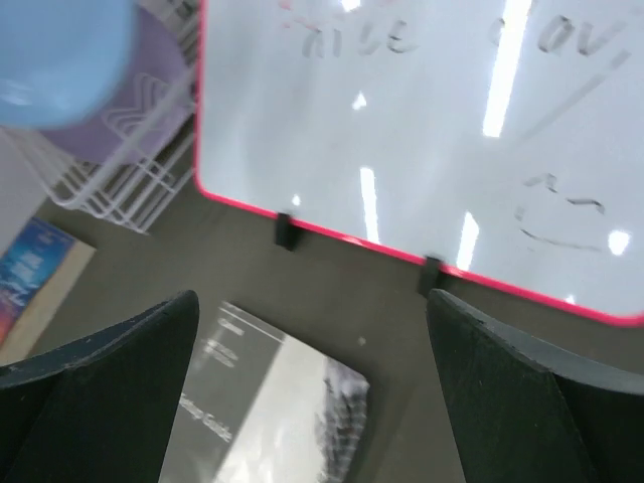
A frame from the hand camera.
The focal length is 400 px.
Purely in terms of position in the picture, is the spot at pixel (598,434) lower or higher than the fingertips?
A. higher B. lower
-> B
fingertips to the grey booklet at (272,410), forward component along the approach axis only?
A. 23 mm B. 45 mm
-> A
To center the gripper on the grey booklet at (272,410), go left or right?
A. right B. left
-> B
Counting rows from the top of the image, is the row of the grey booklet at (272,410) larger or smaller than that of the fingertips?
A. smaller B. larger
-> B
